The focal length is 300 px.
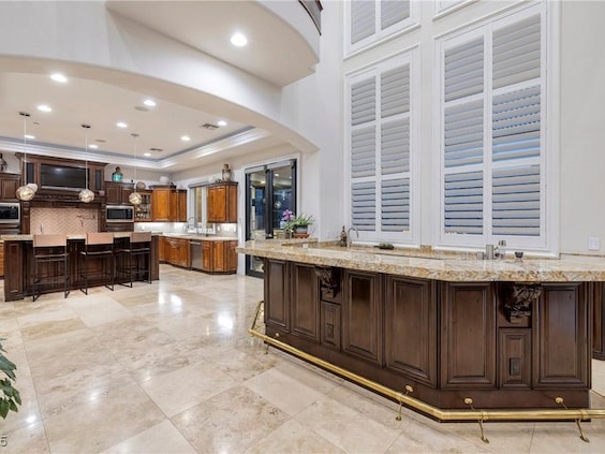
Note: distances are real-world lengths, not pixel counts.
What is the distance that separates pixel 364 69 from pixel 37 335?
5.83 m

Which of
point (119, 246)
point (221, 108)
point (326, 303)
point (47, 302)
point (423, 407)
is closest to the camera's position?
point (423, 407)

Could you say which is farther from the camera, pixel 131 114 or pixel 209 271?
pixel 209 271

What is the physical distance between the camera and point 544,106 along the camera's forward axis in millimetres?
3503

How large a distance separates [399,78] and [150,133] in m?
5.00

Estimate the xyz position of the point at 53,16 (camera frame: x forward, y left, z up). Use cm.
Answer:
(223, 193, 162)

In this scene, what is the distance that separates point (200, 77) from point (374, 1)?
11.2 feet

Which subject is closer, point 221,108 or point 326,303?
point 326,303

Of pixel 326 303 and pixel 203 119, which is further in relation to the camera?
pixel 203 119

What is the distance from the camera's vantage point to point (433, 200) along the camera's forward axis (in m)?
4.26

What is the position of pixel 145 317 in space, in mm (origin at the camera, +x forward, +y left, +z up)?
(4217, 2264, -1292)

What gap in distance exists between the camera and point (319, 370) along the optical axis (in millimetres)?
2793

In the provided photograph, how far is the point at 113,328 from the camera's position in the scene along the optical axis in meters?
3.74

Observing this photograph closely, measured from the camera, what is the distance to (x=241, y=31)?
2.69m

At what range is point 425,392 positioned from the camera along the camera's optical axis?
2.19m

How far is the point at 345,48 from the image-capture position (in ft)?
16.6

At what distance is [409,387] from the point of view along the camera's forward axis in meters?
2.21

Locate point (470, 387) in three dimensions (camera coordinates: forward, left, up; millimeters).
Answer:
(2123, -1145, -1105)

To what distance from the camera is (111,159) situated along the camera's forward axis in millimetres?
7941

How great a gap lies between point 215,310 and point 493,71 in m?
4.95

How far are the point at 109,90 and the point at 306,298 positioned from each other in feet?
13.3

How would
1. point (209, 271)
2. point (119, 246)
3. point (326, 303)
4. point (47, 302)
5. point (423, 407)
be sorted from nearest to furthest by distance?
point (423, 407)
point (326, 303)
point (47, 302)
point (119, 246)
point (209, 271)

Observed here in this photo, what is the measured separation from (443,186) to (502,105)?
1.13 metres
